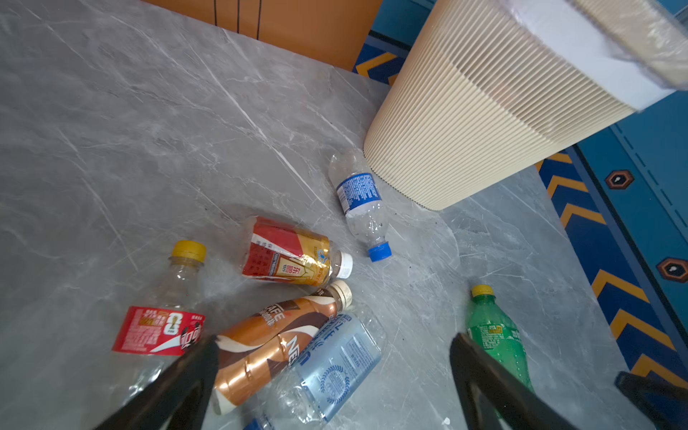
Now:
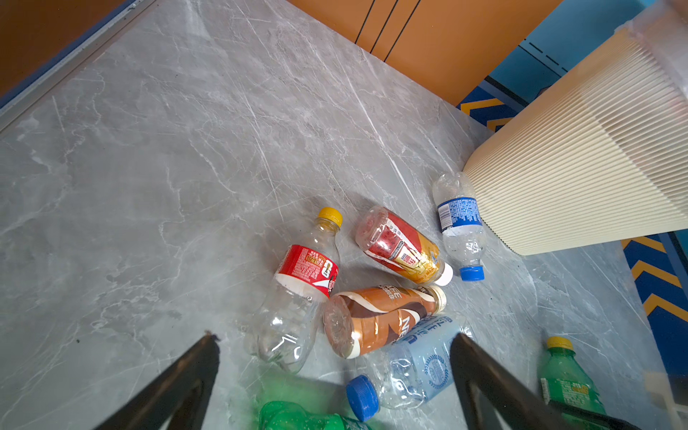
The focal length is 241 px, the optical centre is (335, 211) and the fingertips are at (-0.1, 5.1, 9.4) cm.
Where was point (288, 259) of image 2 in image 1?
[123, 328]
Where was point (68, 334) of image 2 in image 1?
out of view
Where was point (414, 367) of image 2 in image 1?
[308, 391]
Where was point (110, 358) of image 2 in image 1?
out of view
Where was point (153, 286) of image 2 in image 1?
out of view
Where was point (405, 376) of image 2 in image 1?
[296, 406]
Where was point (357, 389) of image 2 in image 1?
out of view
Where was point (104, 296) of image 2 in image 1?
out of view
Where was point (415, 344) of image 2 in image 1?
[307, 363]
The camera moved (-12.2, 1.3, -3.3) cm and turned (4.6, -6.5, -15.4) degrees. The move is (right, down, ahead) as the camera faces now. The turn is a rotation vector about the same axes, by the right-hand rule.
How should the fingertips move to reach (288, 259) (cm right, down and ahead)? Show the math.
Match in image 1: (123, 328)
Lens distortion: small
Corrected for the turn = (123, 328) rotated by (-4.6, 6.5, 15.4) degrees = (138, 286)
Shift in x = 138 - 288 = -150 px
Pixels from centre = 138 - 335 = -197 px
Depth = (focal length * move right - pixels from centre * move ahead) / shift = (241 * (-12.2) - (-197) * (-3.3)) / (-150) = (-2940.2 - 650.1) / (-150) = -3590.3 / (-150) = 23.9 cm
Right of the camera: about -4.6 cm
Down from the camera: about 4.5 cm
Offset = (right, down, depth) - fingertips = (-4.6, 4.5, 23.9) - (-0.1, 5.1, 9.4) = (-4.5, -0.6, 14.5) cm
Is that point where the fingertips would close? no
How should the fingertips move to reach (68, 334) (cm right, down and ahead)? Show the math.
Match in image 1: out of view, so can't triangulate
Depth by eye: about 19.9 cm
Right of the camera: about -22.0 cm
Down from the camera: about 9.6 cm
Offset = (right, down, depth) - fingertips = (-22.0, 9.6, 19.9) - (-0.1, 5.1, 9.4) = (-21.9, 4.5, 10.5) cm
Is that point where the fingertips would close? no
